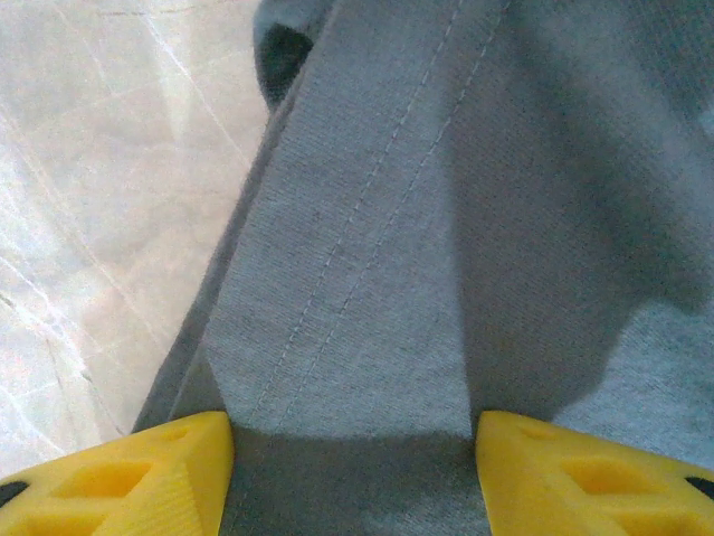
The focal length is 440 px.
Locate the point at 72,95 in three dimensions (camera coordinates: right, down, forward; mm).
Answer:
(-58, -35, 87)

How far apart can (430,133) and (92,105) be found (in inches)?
2.69

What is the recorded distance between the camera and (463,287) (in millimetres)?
86

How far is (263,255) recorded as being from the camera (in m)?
0.081

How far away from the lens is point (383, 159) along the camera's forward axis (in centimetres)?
7.9

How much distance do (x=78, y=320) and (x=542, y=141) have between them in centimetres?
10.2

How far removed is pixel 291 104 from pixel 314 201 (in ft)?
0.059

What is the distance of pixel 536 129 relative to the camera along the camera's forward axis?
0.266ft

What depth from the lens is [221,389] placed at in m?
0.087

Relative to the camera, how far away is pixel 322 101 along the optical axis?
2.99 inches

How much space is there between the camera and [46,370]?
95mm

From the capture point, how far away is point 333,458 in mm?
93

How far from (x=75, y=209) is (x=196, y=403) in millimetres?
48

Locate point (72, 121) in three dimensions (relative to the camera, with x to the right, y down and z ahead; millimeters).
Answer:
(-58, -30, 88)

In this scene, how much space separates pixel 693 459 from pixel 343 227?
9.1cm

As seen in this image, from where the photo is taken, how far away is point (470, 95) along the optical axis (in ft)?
0.256

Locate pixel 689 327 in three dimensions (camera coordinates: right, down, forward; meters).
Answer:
(0.067, 0.012, 0.088)
